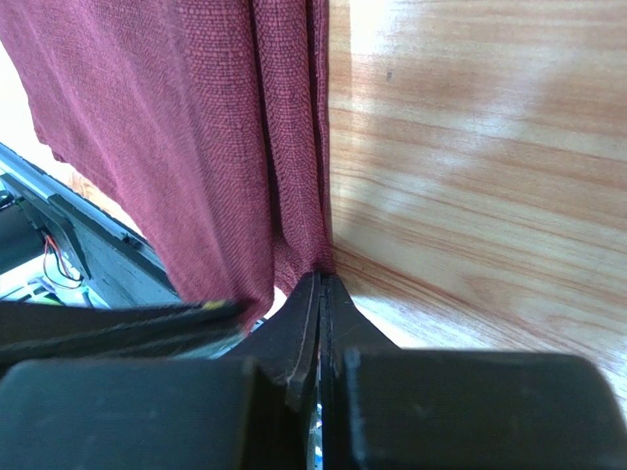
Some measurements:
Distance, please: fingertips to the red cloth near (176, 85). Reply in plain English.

Right now, the red cloth near (176, 85) is 8.3 cm from the gripper tips.

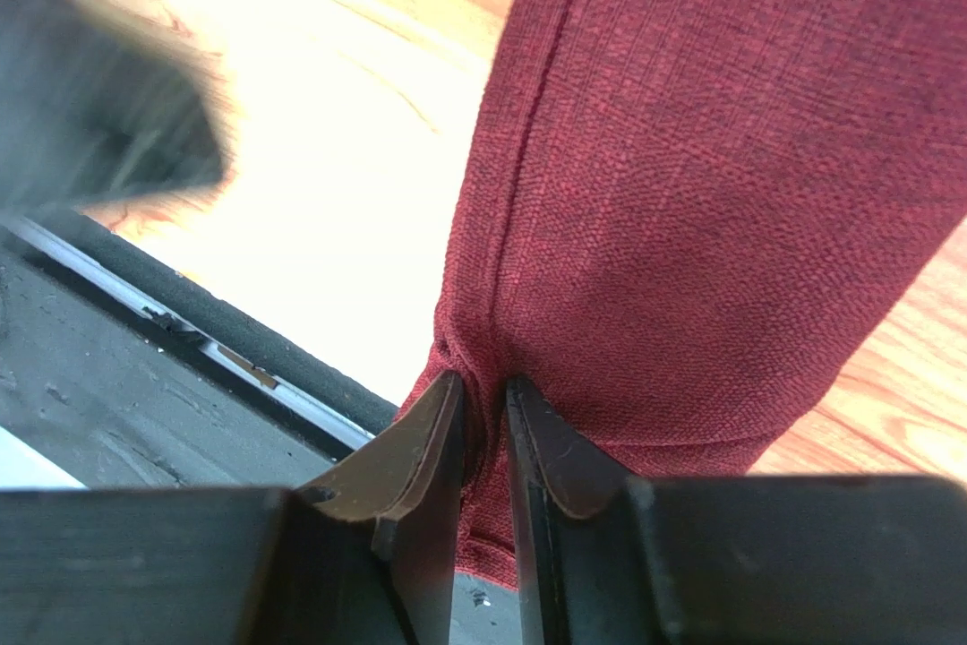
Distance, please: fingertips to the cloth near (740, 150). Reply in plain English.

Right now, the cloth near (740, 150) is 8.0 cm from the gripper tips.

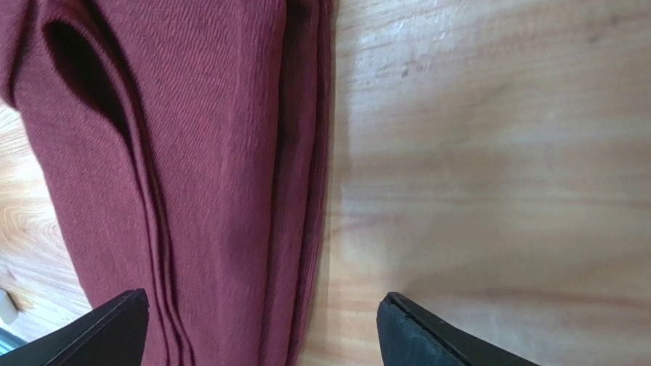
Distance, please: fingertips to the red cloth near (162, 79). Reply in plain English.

Right now, the red cloth near (162, 79) is 8.4 cm from the gripper tips.

